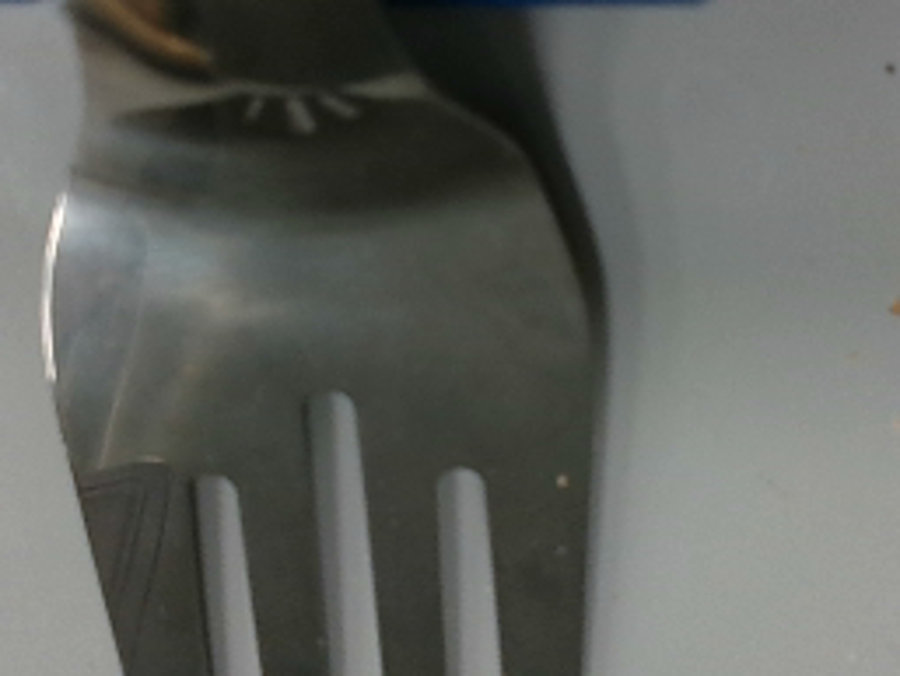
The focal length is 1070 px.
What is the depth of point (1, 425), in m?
0.09
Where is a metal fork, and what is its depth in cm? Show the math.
Position in the image: (288, 229)
Edge pixels: (47, 322), (586, 322)
Span in pixels = 586 - 47 = 539 px
Physical span ≈ 4.0 cm
Distance from the camera = focal length × physical span / span in pixels = 1070 × 4.0 / 539 = 7.9 cm
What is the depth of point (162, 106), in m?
0.07
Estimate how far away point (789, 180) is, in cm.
8.1
